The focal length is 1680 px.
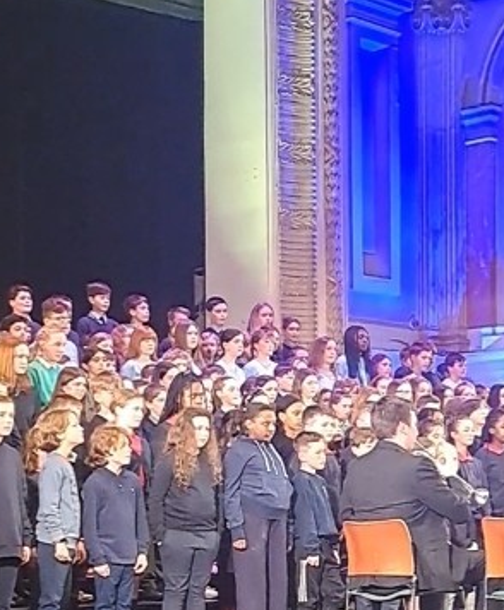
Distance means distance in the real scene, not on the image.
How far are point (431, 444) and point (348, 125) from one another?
7510mm

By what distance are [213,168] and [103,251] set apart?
4.15ft

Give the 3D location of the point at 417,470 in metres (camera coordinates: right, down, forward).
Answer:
(0.87, 0.87, 8.85)

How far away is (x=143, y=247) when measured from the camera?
15.7 meters

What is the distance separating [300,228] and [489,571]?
24.8 feet

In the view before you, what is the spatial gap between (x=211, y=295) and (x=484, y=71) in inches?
188

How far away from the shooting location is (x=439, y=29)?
1846cm

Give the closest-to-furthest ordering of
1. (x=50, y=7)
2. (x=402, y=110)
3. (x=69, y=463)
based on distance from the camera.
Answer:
(x=69, y=463)
(x=50, y=7)
(x=402, y=110)

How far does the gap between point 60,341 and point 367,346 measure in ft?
14.8

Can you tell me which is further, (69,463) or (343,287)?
(343,287)

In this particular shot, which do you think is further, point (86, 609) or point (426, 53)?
point (426, 53)

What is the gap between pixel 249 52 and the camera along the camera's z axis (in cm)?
1527

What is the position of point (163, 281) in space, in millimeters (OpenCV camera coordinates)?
(-822, -217, 15649)

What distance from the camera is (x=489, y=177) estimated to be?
18.1m

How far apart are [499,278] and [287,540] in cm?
878

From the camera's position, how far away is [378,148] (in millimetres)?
17882

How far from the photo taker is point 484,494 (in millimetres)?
10439

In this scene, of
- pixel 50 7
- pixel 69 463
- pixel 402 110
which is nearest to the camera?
pixel 69 463

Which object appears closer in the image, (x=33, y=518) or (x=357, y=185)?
(x=33, y=518)

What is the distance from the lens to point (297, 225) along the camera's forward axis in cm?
1507

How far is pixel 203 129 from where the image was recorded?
15.8 metres

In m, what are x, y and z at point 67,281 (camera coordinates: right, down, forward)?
(-1.67, -0.21, 15.26)

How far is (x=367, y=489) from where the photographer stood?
29.4 feet
